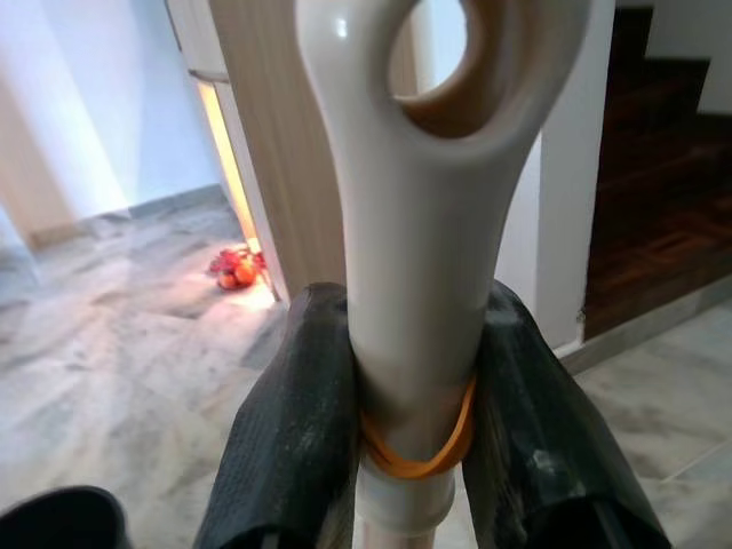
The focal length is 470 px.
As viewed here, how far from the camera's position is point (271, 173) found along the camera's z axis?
1.071m

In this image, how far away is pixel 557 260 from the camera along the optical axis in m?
0.939

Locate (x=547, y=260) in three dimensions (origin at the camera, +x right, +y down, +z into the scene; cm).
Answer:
(35.1, -2.6, 92.9)

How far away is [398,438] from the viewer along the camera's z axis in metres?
0.075

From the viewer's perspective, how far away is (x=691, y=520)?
81.6 cm

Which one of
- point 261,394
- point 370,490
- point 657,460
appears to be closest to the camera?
point 261,394

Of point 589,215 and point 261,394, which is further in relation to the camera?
point 589,215

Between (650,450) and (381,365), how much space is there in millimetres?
1067

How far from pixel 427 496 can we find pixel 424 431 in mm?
24

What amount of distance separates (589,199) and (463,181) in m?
0.951

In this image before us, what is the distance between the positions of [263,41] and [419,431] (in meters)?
1.033

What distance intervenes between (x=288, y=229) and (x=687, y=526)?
99.1cm

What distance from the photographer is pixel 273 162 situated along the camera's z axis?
1063mm

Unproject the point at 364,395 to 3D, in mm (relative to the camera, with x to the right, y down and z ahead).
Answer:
(-1, 19, 73)

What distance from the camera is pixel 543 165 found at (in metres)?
0.839

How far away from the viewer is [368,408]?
0.074 m

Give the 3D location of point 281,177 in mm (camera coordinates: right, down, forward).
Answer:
(-209, -222, 1084)

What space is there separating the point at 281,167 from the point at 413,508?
3.436 ft

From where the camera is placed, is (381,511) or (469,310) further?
(381,511)

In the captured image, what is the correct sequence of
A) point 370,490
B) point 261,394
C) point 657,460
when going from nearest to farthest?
point 261,394, point 370,490, point 657,460

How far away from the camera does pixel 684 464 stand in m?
0.886

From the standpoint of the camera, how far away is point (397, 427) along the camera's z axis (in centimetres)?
7.3

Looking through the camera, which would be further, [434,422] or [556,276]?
[556,276]
